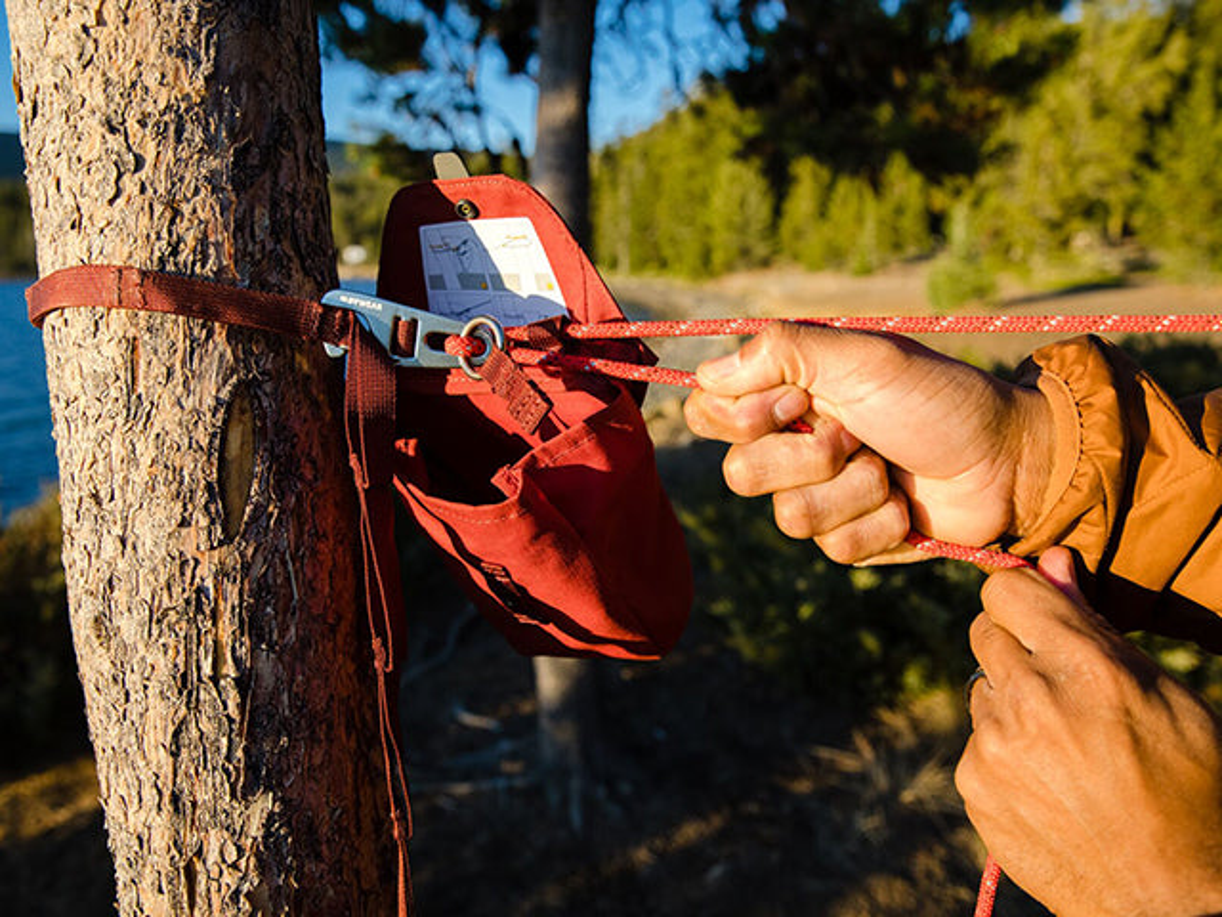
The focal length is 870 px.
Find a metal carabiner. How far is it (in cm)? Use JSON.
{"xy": [422, 331], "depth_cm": 38.8}
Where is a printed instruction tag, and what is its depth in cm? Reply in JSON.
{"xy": [489, 272], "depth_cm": 42.3}
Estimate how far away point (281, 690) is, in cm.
36.8
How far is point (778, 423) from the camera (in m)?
0.413
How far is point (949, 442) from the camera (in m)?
0.410
